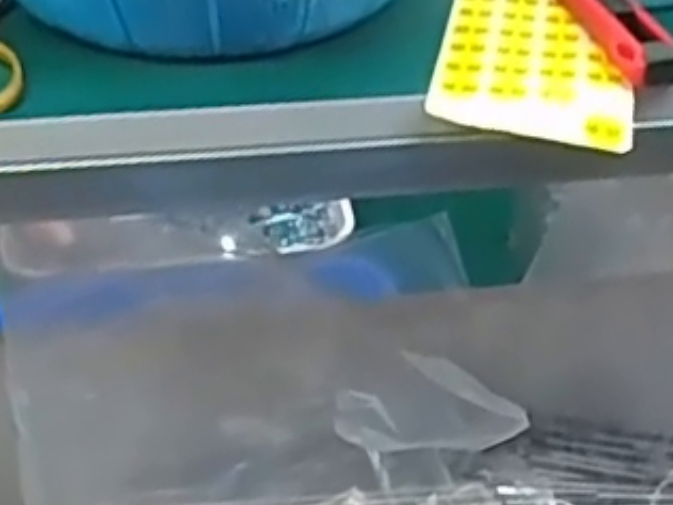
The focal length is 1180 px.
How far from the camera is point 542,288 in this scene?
780 mm

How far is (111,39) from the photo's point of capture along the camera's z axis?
570 millimetres

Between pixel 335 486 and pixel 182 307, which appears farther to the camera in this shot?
pixel 335 486

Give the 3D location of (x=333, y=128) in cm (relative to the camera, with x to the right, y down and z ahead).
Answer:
(-0.1, -5.7, 55.5)

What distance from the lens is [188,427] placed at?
711mm

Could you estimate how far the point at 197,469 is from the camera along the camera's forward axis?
0.725 m

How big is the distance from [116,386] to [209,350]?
2.32 inches

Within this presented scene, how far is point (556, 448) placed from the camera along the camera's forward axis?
0.799 m

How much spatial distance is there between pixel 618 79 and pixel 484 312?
276mm

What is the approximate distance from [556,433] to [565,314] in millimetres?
88

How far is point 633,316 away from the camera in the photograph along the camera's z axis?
0.764 m

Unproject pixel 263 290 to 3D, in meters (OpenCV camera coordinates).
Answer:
(-0.043, 0.023, 0.705)

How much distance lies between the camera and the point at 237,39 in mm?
569

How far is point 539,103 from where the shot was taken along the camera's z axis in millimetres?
539

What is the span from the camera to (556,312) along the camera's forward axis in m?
0.785

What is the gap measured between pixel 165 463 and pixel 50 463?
7.6 centimetres

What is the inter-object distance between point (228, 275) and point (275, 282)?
0.031m

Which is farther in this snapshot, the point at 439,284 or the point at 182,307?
the point at 439,284

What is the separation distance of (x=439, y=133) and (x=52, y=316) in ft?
0.785

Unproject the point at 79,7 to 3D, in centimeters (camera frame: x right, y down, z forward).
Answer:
(-11.7, -11.1, 56.2)
